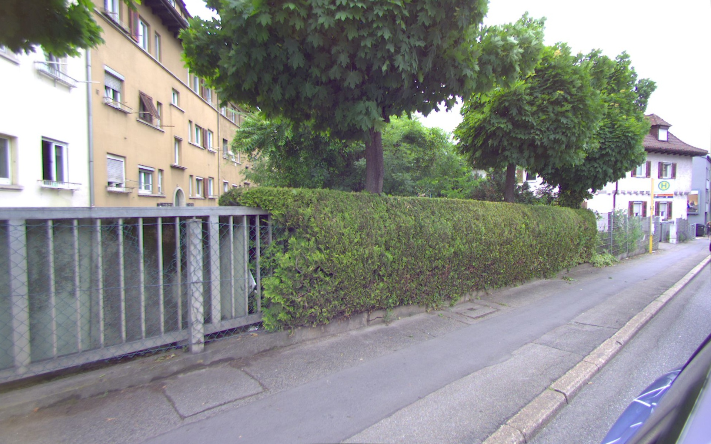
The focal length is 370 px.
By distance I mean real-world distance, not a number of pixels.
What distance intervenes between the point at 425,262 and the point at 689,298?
597 cm

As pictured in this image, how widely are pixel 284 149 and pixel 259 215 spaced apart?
9.86m

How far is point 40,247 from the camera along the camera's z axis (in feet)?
8.55

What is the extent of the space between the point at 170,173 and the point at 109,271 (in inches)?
657

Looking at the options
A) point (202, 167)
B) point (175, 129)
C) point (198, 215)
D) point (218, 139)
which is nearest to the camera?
point (198, 215)

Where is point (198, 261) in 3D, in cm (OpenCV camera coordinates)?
(-127, 35, 308)

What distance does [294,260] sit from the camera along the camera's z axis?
3648 millimetres

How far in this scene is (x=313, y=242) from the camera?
3.74 m

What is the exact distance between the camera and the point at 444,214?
5390mm

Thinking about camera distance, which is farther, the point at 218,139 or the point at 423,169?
the point at 218,139

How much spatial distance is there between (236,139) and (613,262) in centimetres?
1296

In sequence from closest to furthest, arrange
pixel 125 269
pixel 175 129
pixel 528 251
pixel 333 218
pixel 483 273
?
pixel 125 269
pixel 333 218
pixel 483 273
pixel 528 251
pixel 175 129

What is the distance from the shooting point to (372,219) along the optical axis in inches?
171

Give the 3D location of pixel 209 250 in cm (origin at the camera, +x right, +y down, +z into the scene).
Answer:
(-129, 29, 336)

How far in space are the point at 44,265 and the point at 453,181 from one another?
539 inches

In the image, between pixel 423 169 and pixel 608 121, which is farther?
pixel 423 169

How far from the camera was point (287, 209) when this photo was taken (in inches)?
144

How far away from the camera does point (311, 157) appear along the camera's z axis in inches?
511

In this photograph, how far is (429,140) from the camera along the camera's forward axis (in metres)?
12.5

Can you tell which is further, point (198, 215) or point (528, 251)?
point (528, 251)

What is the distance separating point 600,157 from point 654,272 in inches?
138

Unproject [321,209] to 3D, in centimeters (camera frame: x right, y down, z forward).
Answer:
(-31, -8, 387)

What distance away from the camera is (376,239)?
14.3 feet
